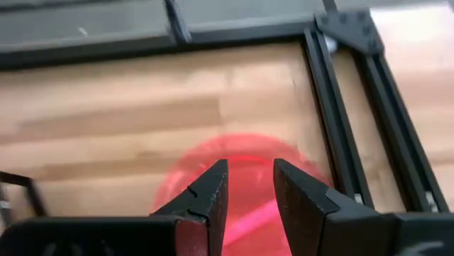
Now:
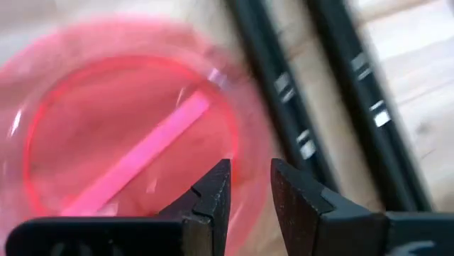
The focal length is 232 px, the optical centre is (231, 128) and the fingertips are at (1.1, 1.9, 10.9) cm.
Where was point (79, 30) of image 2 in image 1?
[228, 136]
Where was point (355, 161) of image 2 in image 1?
out of view
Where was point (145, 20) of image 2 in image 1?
[268, 136]
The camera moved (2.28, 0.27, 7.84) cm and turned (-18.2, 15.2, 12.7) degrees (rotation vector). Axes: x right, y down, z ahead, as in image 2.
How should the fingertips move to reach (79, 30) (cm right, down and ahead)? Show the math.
In image 1: (228, 136)
Lens distortion: small
With the camera's turn undone = (228, 136) rotated by (18.2, -15.2, -12.7) degrees = (157, 67)
Disparity in x = 157 - 79 = 78 px
Pixels from centre = 157 - 231 = -74 px
Depth = (focal length * move right - pixels from centre * move ahead) / disparity = (232 * 2.28 - (-74) * 7.84) / 78 = (528.96 - (-580.16)) / 78 = 1109.12 / 78 = 14.2 cm
Right of the camera = (x - centre x) * depth / focal length = (79 - 231) * 14.2 / 232 = -9.3 cm
Down from the camera = (y - centre y) * depth / focal length = (30 - 128) * 14.2 / 232 = -6.0 cm
From the fingertips = (right, down, depth) - fingertips = (-9.3, -6.0, 14.2) - (1.1, 1.9, 10.9) = (-10.4, -7.9, 3.3) cm
Between the fingers? no
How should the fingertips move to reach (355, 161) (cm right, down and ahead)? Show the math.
In image 1: out of view, so can't triangulate
Depth by eye: about 16.4 cm
Right of the camera = (x - centre x) * depth / focal length = (355 - 231) * 16.4 / 232 = 8.8 cm
Down from the camera = (y - centre y) * depth / focal length = (161 - 128) * 16.4 / 232 = 2.3 cm
From the fingertips = (right, down, depth) - fingertips = (8.8, 2.3, 16.4) - (1.1, 1.9, 10.9) = (7.7, 0.4, 5.5) cm
Between the fingers? no
